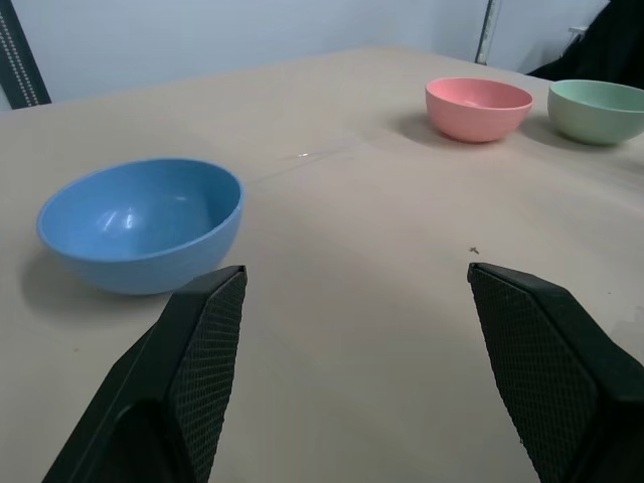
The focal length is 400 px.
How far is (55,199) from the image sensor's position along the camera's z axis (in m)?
0.26

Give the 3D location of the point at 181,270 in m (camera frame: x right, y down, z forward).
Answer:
(-0.084, 0.016, 0.237)

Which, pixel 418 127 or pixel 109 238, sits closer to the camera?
pixel 109 238

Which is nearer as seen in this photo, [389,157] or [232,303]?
[232,303]

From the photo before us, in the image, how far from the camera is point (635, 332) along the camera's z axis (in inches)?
9.80

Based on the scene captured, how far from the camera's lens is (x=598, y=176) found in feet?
1.40

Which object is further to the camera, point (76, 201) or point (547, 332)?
point (76, 201)

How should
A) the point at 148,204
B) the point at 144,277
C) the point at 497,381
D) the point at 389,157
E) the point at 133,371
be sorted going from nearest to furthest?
the point at 133,371
the point at 497,381
the point at 144,277
the point at 148,204
the point at 389,157

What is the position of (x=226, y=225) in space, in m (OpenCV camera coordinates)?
(-0.058, -0.011, 0.243)

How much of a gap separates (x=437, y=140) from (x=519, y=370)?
457 mm

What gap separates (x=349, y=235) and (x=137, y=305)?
0.552 feet

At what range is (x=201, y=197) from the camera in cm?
31.3

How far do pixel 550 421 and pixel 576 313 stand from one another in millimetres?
19

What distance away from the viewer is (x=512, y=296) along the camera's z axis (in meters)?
0.08

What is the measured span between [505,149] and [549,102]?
0.10m

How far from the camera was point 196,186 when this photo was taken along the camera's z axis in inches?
12.42

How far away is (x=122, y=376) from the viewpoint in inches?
2.37

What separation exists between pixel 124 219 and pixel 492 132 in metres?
0.40

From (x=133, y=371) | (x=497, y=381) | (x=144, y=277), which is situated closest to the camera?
(x=133, y=371)

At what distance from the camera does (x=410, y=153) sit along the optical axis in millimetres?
465

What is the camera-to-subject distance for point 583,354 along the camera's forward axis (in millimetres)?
61

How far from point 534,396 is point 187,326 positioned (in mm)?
64

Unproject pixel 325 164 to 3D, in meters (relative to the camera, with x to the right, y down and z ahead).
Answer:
(0.004, -0.087, 0.437)
